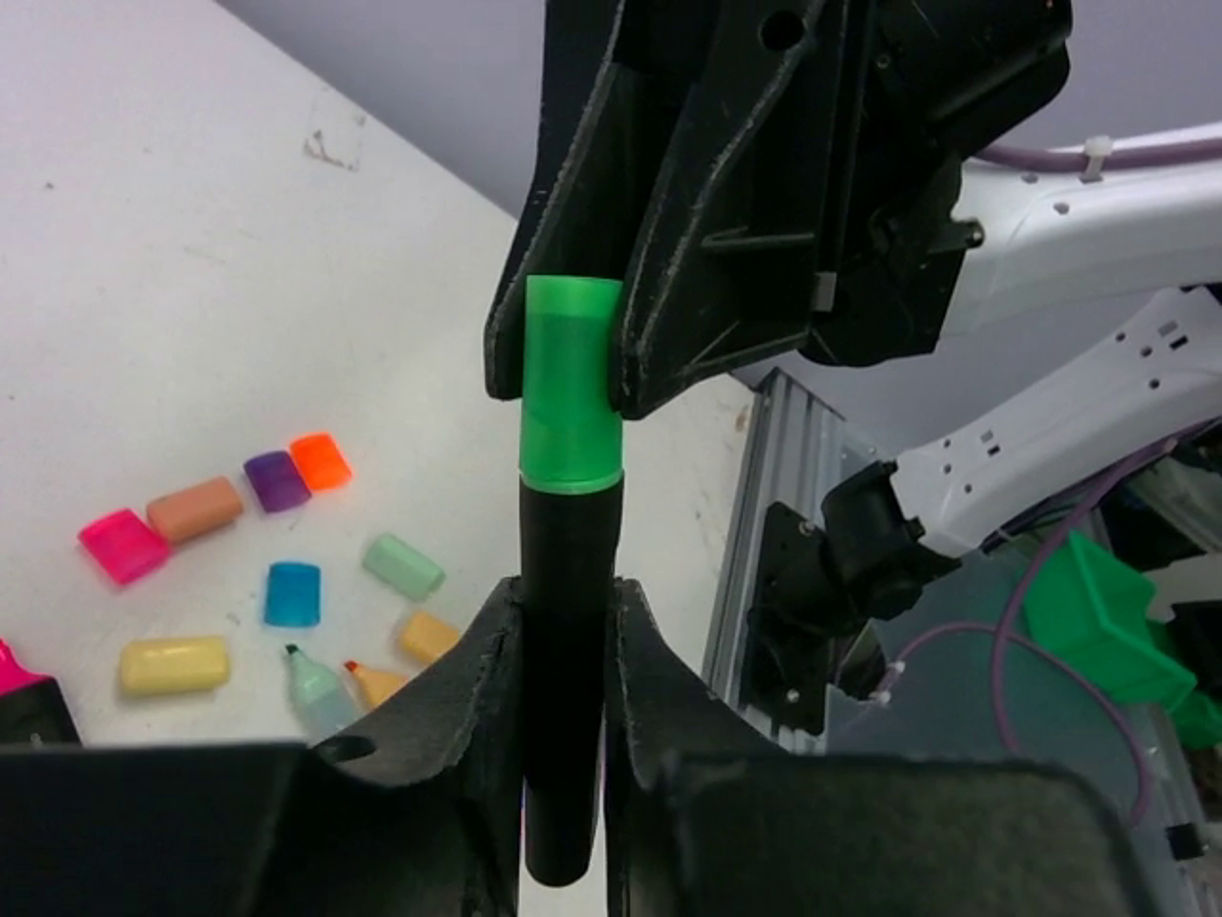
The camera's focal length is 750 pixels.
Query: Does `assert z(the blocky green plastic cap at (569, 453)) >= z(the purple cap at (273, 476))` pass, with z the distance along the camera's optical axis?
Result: No.
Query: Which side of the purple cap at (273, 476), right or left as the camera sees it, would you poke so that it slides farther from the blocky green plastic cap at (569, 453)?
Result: Right.
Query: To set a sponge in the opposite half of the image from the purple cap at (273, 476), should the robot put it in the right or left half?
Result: Right.
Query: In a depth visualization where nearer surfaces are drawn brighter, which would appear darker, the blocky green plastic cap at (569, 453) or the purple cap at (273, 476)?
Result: The purple cap.
